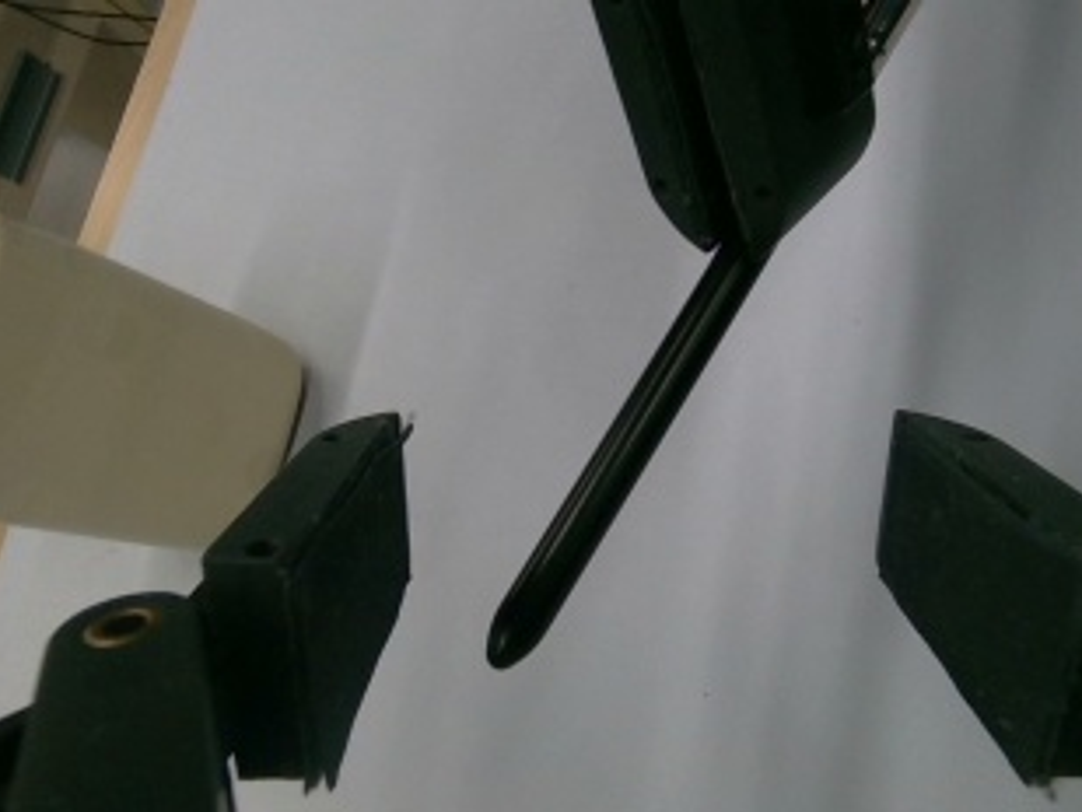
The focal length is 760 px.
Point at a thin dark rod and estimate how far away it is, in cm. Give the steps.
Pixel: (537, 593)
Edge pixels: (494, 665), (748, 251)
Apparent span = sqrt((748 - 494)**2 + (665 - 251)**2) = 486 px
True span ~ 6.8 cm
Depth = focal length * true span / apparent span = 760 * 6.8 / 486 = 10.6 cm
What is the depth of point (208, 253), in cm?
34.7
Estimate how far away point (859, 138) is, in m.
0.102
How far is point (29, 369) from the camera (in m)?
0.201
